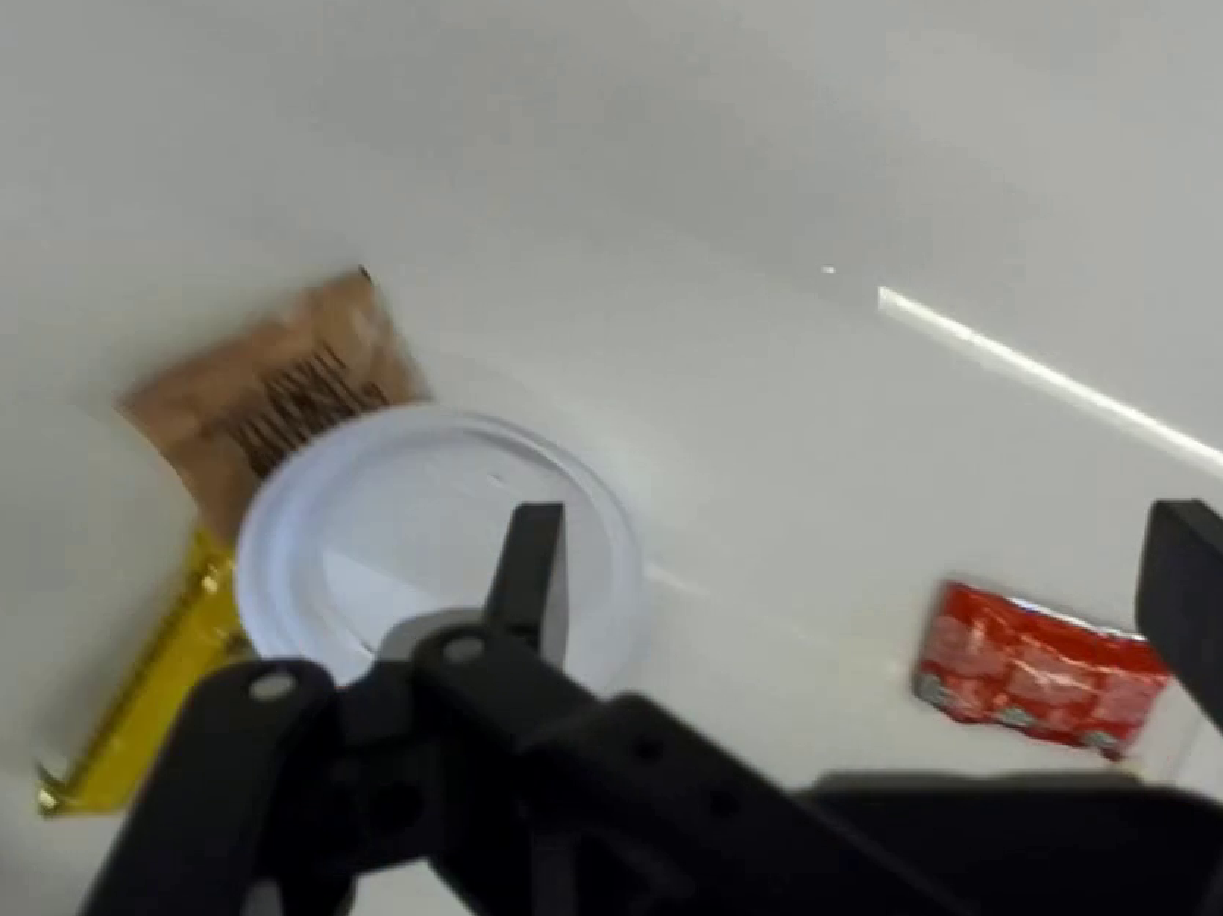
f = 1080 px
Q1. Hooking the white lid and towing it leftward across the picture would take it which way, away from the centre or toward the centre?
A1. Away from the centre

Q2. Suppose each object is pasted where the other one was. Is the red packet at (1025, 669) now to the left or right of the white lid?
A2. Left

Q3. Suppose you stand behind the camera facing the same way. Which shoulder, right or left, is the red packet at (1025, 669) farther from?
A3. Left

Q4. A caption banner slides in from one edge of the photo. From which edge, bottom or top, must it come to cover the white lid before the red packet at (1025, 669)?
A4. Top

